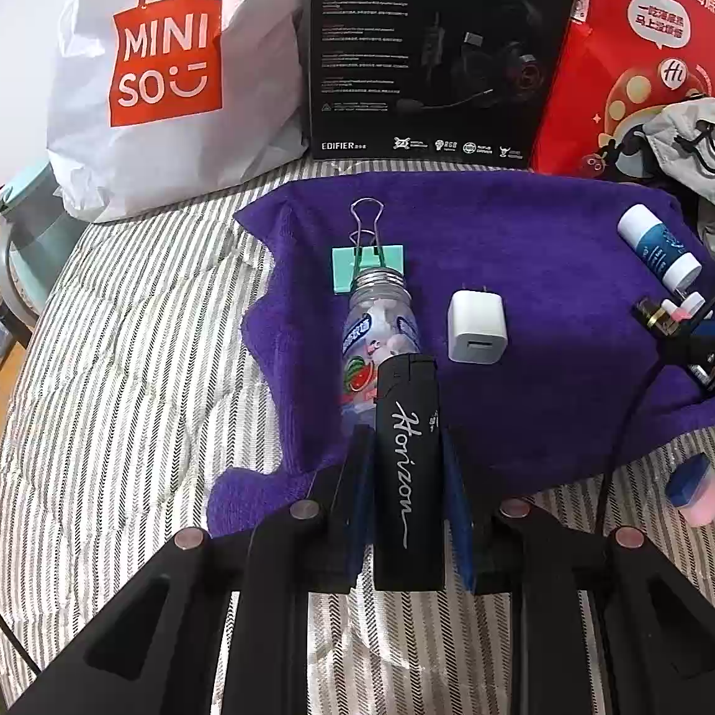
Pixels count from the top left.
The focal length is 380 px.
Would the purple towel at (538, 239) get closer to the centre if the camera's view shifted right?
Yes
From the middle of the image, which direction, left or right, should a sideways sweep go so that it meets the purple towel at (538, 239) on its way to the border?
Right
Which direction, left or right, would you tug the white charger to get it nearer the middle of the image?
Left
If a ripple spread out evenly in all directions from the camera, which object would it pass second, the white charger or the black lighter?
The white charger
